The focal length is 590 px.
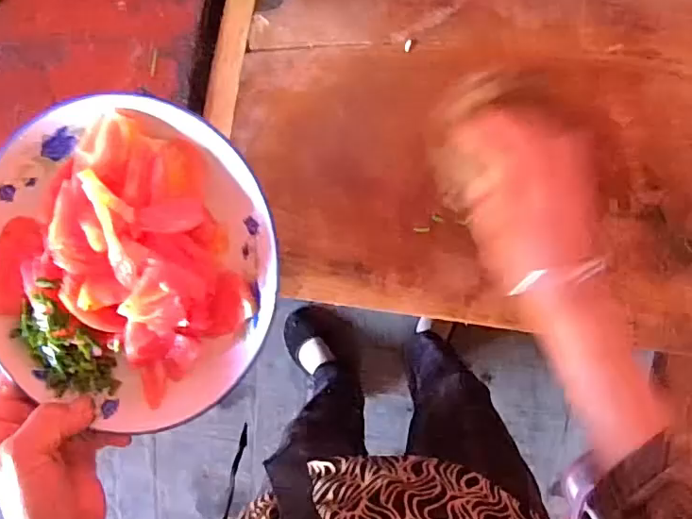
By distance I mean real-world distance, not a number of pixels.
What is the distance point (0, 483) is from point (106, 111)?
0.677ft

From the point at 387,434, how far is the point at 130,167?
1.021m

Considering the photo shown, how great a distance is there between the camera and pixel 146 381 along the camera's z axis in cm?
31.5

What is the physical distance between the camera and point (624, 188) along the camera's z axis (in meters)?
0.415

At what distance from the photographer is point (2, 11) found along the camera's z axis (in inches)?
15.57

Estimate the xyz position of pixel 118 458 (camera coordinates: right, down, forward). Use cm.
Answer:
(-57.3, 47.3, 130.9)

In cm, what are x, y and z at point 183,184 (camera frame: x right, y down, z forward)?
(-8.5, -4.1, 29.6)

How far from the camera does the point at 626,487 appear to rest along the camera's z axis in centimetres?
30.8

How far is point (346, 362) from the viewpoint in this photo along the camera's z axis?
1112mm

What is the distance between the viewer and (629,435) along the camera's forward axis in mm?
337

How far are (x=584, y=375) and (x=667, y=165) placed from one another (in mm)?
195

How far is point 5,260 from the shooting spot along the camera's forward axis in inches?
11.91

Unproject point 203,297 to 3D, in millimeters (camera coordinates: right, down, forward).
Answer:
(-72, 18, 289)

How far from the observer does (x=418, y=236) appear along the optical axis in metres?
0.424

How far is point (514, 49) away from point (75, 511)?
42.0cm

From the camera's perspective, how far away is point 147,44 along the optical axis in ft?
1.322

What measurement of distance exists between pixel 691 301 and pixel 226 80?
40.7 centimetres
